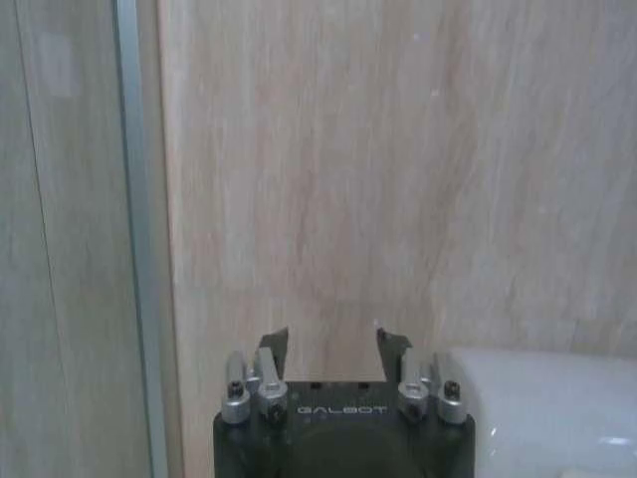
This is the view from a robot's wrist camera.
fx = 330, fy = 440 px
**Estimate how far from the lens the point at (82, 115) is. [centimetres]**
40.2

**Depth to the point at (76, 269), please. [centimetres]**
45.0

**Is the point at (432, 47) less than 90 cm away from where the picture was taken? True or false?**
true

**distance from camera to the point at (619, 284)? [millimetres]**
442

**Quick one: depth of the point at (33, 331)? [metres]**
0.473

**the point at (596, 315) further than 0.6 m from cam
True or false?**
false

